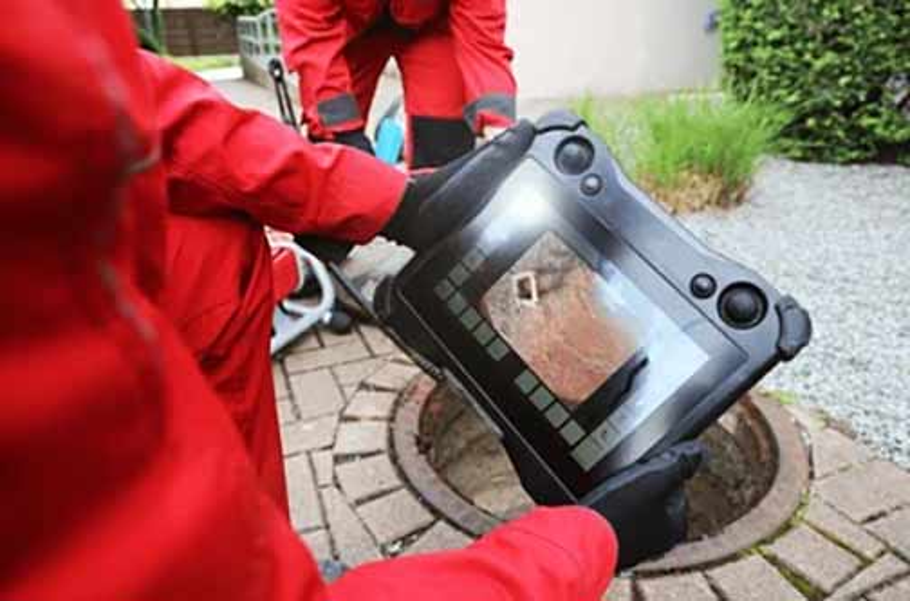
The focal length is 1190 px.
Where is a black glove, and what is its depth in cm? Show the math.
Pixel: (455, 190)
Edge pixels: (390, 239), (533, 129)
Apparent size = √((533 - 390)² + (239 - 129)²) = 180 px
Actual size ≈ 17.5 cm
Distance from the camera = focal length × actual size / apparent size = 1190 × 17.5 / 180 = 115.7 cm
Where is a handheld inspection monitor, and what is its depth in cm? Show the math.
Pixel: (587, 318)
Edge pixels: (417, 257), (757, 379)
Apparent size = √((757 - 417)² + (379 - 257)²) = 361 px
Actual size ≈ 34.1 cm
Distance from the camera = focal length × actual size / apparent size = 1190 × 34.1 / 361 = 112.4 cm
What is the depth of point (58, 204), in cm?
63.2
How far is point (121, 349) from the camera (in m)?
0.653
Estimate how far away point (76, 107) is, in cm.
62.5
